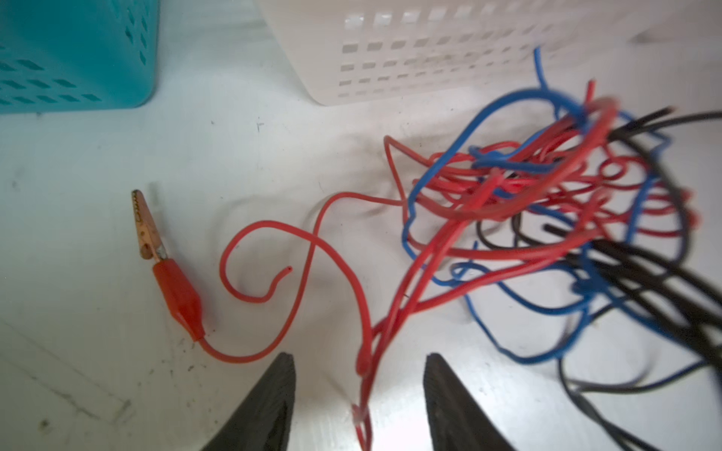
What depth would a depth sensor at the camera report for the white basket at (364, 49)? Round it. It's roughly 0.11 m from the lens.
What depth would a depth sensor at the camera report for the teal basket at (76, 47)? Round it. It's roughly 0.11 m from the lens.
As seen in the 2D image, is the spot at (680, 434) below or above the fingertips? In the 2D image, the spot at (680, 434) is below the fingertips.
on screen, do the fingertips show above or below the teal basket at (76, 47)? In the photo, the fingertips are below the teal basket at (76, 47).
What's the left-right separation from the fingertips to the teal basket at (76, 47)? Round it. Best guess: 0.12 m left.
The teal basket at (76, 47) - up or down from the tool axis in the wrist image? Head up to aim at the teal basket at (76, 47).
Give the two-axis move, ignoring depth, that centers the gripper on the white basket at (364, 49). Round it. You'd go 0.00 m right and 0.10 m up.
